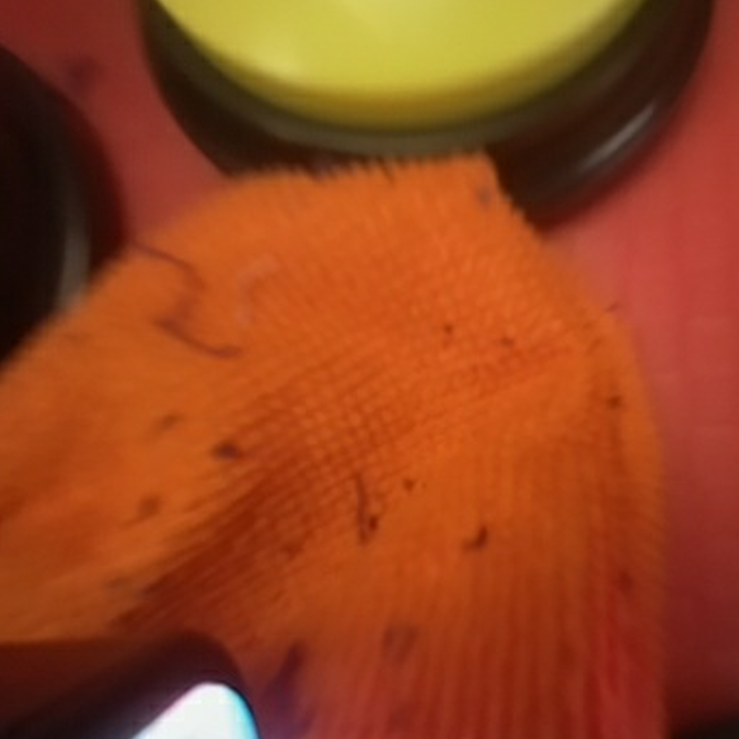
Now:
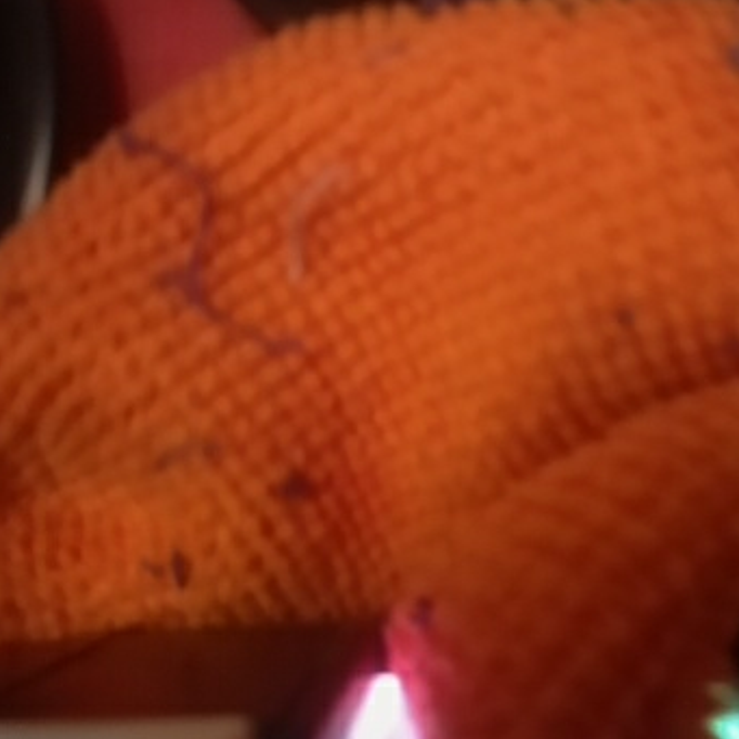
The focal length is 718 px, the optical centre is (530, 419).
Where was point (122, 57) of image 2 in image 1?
[120, 179]
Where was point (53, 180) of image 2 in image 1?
[91, 270]
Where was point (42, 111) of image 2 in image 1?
[74, 221]
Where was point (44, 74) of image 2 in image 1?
[73, 197]
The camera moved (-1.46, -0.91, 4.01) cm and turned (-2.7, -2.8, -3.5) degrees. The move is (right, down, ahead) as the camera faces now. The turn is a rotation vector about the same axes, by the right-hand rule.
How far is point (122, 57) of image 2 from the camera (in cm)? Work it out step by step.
In image 1: (120, 179)
Lens distortion: too large to triangulate
Depth by eye: about 7.3 cm
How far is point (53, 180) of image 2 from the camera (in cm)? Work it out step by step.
In image 1: (91, 270)
Lens distortion: too large to triangulate
Depth by eye: about 6.4 cm
